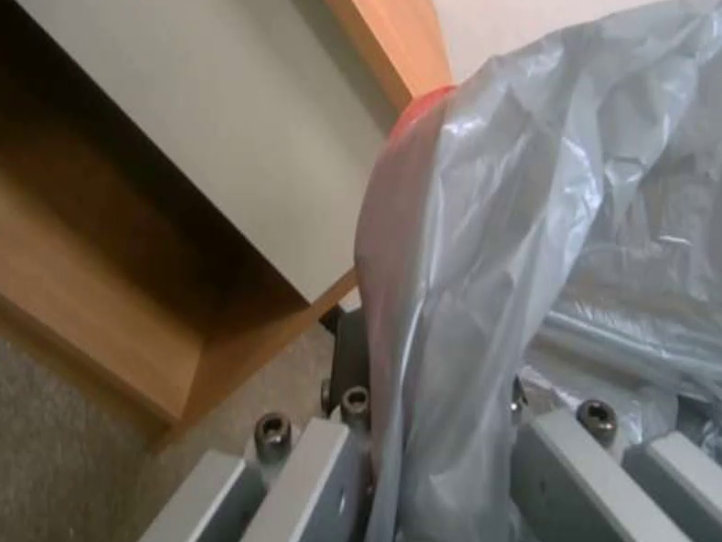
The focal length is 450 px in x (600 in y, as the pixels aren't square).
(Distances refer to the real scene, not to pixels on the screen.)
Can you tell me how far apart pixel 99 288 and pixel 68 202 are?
81 millimetres

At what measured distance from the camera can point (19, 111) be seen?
49.3 centimetres

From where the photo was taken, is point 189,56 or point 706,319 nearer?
point 706,319

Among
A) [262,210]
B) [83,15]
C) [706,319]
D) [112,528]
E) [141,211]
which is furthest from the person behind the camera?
[141,211]

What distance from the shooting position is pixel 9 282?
1.394ft

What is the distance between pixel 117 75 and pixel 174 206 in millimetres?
321

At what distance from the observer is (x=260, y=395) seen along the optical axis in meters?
0.685

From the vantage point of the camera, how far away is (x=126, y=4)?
0.285 metres

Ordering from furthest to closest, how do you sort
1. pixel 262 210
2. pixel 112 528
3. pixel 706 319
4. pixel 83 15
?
pixel 112 528
pixel 262 210
pixel 83 15
pixel 706 319

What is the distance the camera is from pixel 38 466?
44.1 cm

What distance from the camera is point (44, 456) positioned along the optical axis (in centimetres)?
44.8

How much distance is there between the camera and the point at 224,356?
1.666 ft

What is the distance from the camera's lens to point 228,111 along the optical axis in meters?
0.322

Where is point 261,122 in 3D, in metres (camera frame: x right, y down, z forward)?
(-0.071, -0.081, 0.326)

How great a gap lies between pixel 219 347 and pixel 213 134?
0.821 ft

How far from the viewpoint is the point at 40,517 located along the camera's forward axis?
427 millimetres

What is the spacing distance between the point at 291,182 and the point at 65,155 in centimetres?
33.1

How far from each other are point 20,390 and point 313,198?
0.343 metres

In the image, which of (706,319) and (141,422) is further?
(141,422)

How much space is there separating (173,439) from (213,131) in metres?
0.310

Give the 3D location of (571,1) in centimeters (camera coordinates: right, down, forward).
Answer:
(28.3, -27.1, 58.2)

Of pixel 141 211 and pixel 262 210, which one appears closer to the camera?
pixel 262 210

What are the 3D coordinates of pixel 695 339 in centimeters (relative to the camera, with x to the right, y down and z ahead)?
(11.2, 1.7, 14.4)
